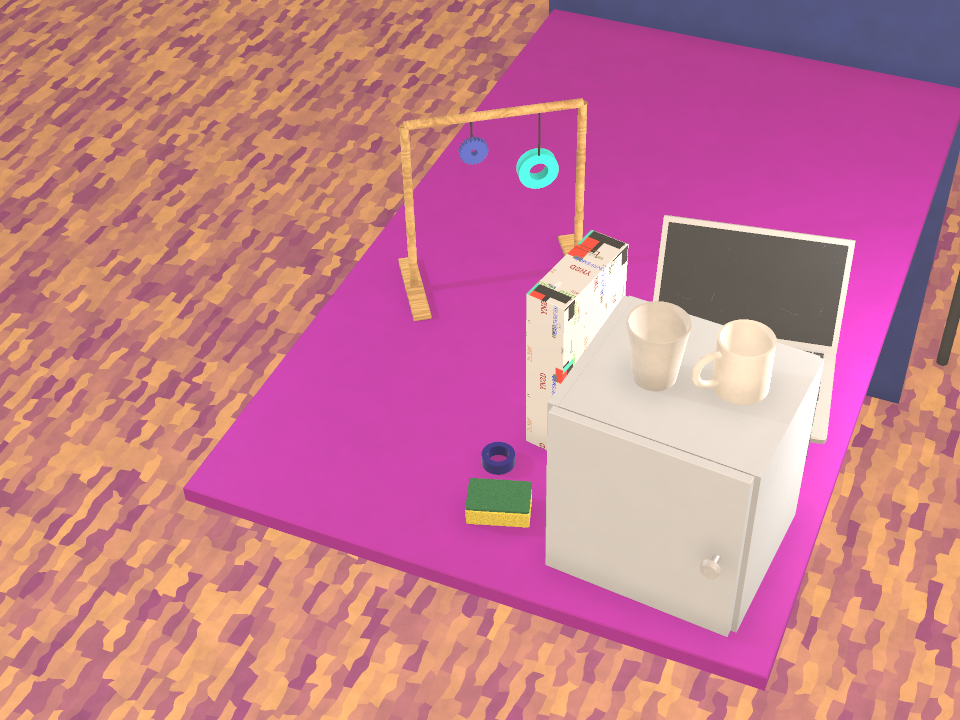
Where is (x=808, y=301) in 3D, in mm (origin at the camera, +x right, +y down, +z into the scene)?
(524, -93, 2352)

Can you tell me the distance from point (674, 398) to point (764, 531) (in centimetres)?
22.0

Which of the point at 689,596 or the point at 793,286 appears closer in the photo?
the point at 689,596

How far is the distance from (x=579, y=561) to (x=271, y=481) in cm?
49.0

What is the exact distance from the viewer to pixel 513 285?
252.5 centimetres

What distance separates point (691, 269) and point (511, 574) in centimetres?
62.5

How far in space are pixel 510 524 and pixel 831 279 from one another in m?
0.664

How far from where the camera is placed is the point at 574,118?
2899mm

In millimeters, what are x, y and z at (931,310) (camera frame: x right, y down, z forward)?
(1158, -127, 3782)

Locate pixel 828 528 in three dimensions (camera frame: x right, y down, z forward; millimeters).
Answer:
(768, 371, 3251)

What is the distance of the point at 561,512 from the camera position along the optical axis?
1.977 metres

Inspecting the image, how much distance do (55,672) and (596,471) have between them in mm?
1590

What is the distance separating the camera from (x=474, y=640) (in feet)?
9.998

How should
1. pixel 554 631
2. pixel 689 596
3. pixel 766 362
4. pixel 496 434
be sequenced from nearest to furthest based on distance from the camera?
pixel 766 362 < pixel 689 596 < pixel 496 434 < pixel 554 631

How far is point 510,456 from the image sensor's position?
220.2cm

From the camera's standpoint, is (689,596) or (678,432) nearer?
(678,432)

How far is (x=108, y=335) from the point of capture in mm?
3774

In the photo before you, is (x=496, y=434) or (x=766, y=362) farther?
(x=496, y=434)

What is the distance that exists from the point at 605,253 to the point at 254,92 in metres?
2.732

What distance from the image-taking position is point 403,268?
2546 mm

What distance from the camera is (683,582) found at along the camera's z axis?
194.4cm

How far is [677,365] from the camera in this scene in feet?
6.117

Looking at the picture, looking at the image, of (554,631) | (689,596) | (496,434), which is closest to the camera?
(689,596)
